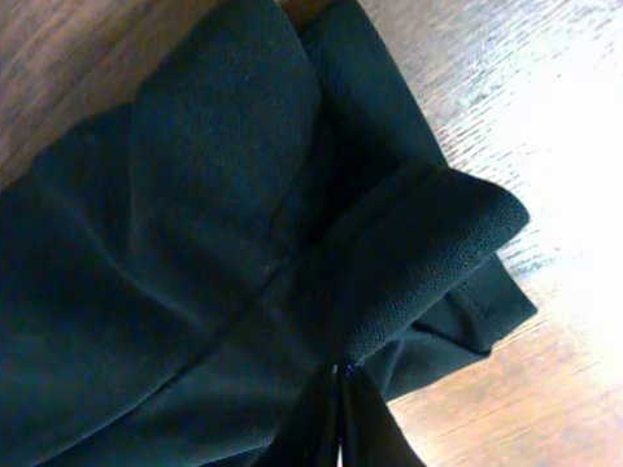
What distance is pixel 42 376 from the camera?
0.617 ft

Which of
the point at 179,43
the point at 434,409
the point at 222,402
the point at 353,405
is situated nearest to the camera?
the point at 353,405

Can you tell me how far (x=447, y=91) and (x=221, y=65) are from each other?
0.073 meters

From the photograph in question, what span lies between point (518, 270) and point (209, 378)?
0.456ft

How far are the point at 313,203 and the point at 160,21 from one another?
0.072m

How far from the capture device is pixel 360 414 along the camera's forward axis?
6.8 centimetres

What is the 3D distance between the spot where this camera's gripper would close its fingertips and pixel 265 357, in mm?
79

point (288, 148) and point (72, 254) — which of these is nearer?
point (288, 148)

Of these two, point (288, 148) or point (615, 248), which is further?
point (615, 248)

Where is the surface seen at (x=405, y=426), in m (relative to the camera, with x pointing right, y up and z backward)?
(0.052, -0.107, -0.229)

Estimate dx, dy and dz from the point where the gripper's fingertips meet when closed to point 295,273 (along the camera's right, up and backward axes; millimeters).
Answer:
(-12, 20, -60)

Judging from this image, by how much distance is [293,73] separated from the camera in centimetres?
12.5

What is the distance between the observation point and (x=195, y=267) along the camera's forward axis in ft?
0.515

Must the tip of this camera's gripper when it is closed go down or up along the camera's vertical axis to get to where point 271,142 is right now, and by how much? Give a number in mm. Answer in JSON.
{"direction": "up", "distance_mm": 63}

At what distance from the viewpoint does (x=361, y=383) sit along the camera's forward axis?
0.080 m

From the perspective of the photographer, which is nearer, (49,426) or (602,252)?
(602,252)

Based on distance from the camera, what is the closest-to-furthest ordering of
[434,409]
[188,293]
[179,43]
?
1. [179,43]
2. [188,293]
3. [434,409]

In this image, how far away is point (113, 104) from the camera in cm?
14.0

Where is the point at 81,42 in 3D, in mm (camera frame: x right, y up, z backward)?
(-69, 57, -130)

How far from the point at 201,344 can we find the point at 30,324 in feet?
0.231

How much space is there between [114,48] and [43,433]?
177 mm

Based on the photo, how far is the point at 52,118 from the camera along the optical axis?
0.464 ft

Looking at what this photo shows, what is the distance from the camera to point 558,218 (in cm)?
16.3

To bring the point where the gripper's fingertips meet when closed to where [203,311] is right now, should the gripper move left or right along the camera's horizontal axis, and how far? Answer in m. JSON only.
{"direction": "left", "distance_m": 0.048}

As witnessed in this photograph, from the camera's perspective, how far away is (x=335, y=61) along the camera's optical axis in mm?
124

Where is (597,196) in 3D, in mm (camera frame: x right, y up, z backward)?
(113, 15, -158)

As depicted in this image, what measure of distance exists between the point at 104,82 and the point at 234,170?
49 millimetres
